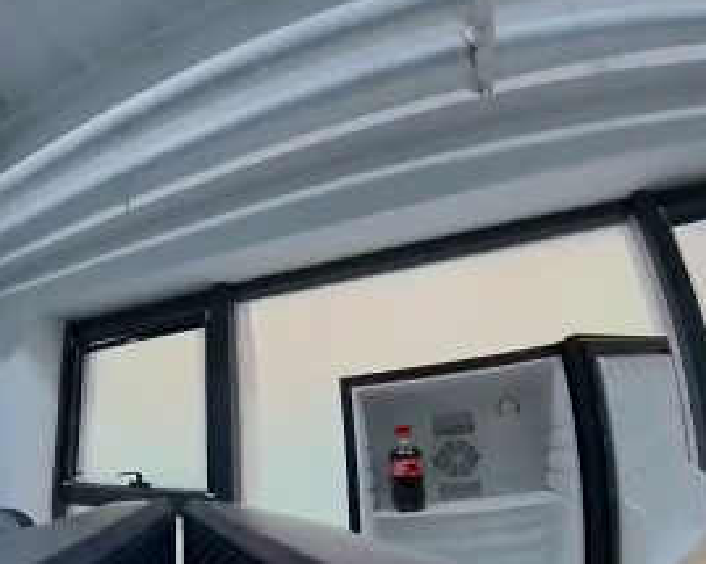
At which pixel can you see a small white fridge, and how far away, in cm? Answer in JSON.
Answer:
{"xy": [497, 531], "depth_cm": 70.4}

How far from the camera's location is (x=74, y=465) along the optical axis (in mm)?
1404

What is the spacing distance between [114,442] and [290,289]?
106.1 cm

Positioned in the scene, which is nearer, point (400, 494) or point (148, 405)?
point (400, 494)

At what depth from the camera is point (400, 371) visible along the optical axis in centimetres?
75.3

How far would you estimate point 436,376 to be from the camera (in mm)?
736

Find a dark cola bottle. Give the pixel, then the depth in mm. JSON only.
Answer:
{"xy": [408, 465], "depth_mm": 717}

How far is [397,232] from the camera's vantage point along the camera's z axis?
145.0cm

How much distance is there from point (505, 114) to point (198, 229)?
1151mm

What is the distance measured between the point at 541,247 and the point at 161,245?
4.746ft

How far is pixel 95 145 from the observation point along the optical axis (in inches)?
38.59

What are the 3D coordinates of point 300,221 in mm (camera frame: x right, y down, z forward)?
(-170, -205, 1352)

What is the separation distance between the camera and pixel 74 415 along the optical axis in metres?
1.49

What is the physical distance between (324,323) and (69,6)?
6.765ft

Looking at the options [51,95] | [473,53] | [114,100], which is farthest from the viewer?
[51,95]

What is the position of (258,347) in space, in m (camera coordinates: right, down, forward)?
(-0.368, 0.265, 1.563)

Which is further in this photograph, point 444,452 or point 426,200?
point 426,200

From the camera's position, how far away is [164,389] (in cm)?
152.8

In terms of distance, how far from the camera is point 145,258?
1.42 meters
